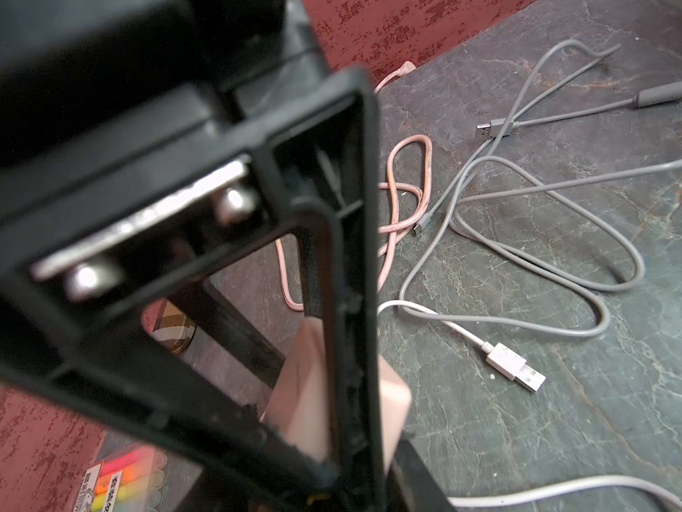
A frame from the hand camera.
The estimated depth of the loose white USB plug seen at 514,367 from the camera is 7.9in.
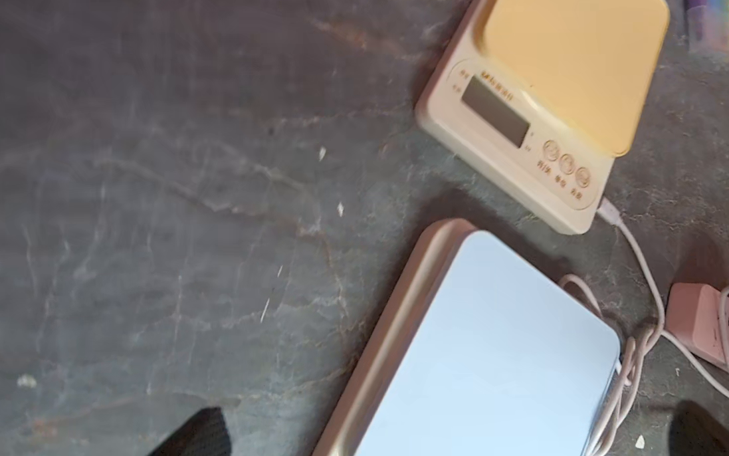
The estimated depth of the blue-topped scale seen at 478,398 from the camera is 9.1in.
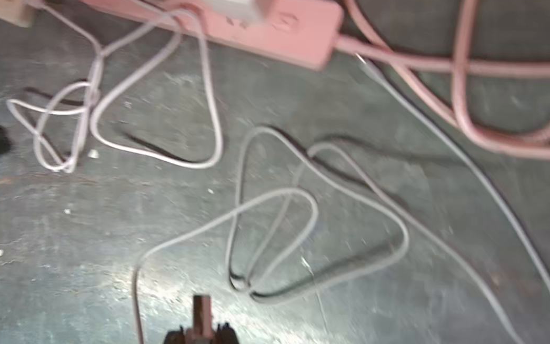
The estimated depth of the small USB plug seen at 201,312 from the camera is 3.8in.
